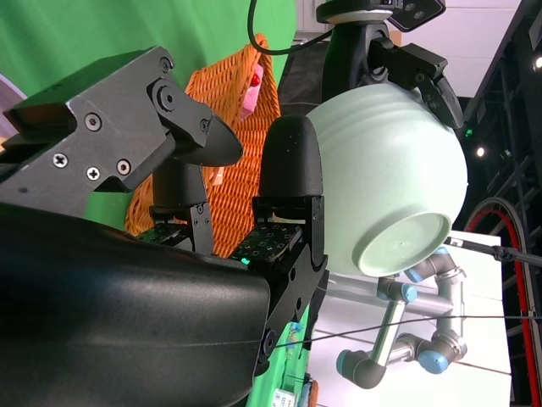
Given the point at (x=365, y=356) and the point at (x=76, y=23), return the one farther from the camera.
[A] the point at (x=365, y=356) [B] the point at (x=76, y=23)
A

Find the distance between the point at (x=417, y=306) and the camera.
[A] 1568 millimetres [B] 481 millimetres [C] 2831 millimetres [D] 869 millimetres
A

What's the camera depth reading for the point at (x=336, y=110)?
[A] 61 millimetres [B] 267 millimetres [C] 127 millimetres
B

closer to camera: the point at (x=212, y=294) or the point at (x=450, y=163)?
[A] the point at (x=450, y=163) [B] the point at (x=212, y=294)
B

In this picture, how far from the camera is the point at (x=22, y=190)?
[A] 72 millimetres [B] 37 millimetres
A

The point at (x=450, y=163) and the point at (x=336, y=110): distance?
[A] 70 millimetres [B] 48 millimetres [C] 102 millimetres
C

If you stretched a string from the point at (x=365, y=356) straight to the point at (x=417, y=306), how long would it be?
[A] 402 millimetres [B] 643 millimetres [C] 1027 millimetres
A

Distance of the point at (x=22, y=190) relative to the point at (x=212, y=294)?
[A] 30 millimetres [B] 50 millimetres
B

